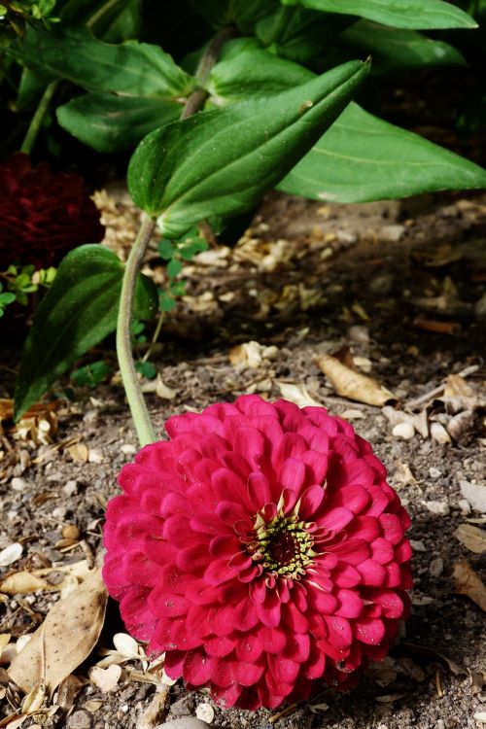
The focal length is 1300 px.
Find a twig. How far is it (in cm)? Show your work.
Pixel: (437, 390)
Edge pixels: (405, 409), (478, 364)
Size in the image = √((478 - 405)² + (409 - 364)²) = 86 px
Physical size ≈ 3.1 cm
Distance = focal length · physical size / size in the image = 1300 · 3.1 / 86 = 46.9 cm
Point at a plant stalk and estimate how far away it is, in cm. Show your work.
Pixel: (137, 263)
Edge pixels: (140, 444), (222, 30)
Size in the image = √((222 - 140)² + (444 - 30)²) = 422 px
Physical size ≈ 14.2 cm
Distance = focal length · physical size / size in the image = 1300 · 14.2 / 422 = 43.7 cm
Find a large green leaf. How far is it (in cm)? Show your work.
Pixel: (233, 151)
Edge pixels: (136, 203), (367, 71)
Size in the image = √((367 - 136)² + (203 - 71)²) = 266 px
Physical size ≈ 8.8 cm
Distance = focal length · physical size / size in the image = 1300 · 8.8 / 266 = 43.0 cm
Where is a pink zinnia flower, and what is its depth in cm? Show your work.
Pixel: (260, 550)
Edge pixels: (150, 445), (380, 658)
Size in the image = √((380 - 150)² + (658 - 445)²) = 313 px
Physical size ≈ 8.1 cm
Distance = focal length · physical size / size in the image = 1300 · 8.1 / 313 = 33.6 cm
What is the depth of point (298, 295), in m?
0.56
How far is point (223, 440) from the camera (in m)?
0.34
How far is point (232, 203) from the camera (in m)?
0.44
